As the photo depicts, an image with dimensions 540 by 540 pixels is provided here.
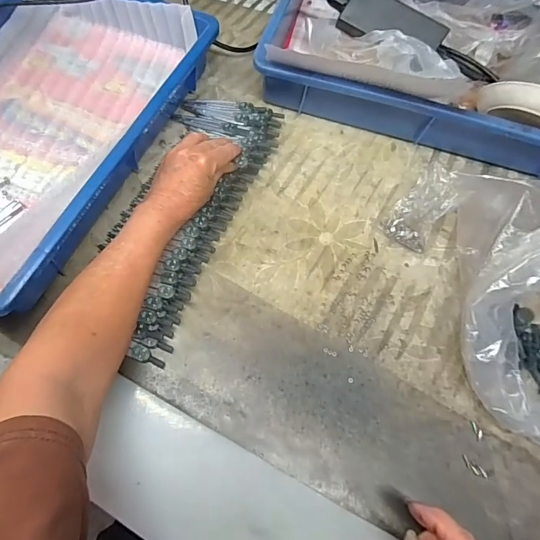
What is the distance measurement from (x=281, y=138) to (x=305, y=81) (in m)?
0.079

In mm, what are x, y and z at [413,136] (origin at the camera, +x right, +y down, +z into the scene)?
(175, -174, 526)

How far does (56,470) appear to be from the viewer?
0.749 feet

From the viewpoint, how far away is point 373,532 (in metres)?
0.381

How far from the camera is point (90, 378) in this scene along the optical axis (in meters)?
0.298

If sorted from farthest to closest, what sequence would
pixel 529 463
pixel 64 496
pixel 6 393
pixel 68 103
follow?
pixel 68 103 > pixel 529 463 > pixel 6 393 > pixel 64 496

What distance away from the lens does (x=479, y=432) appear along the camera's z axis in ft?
1.401

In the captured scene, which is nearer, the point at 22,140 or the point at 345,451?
the point at 345,451

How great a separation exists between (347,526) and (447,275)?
262 millimetres

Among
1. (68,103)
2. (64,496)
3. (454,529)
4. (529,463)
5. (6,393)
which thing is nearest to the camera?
(64,496)

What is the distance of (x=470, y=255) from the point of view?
462 millimetres

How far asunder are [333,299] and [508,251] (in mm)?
167

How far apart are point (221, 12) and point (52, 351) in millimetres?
553

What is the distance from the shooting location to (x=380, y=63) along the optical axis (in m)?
0.489

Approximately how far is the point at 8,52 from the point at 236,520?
601mm

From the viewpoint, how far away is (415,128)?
51.9cm

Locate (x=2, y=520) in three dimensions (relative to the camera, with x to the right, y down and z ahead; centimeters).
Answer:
(-13.0, 11.8, 19.8)

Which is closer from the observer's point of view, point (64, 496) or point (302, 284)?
point (64, 496)

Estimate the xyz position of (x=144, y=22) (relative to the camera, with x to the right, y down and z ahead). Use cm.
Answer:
(-17.3, -34.2, 49.7)

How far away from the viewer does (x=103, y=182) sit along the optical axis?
0.388 m

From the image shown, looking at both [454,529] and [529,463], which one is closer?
[454,529]

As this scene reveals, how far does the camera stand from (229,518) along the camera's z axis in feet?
1.200

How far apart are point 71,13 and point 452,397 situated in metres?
0.673
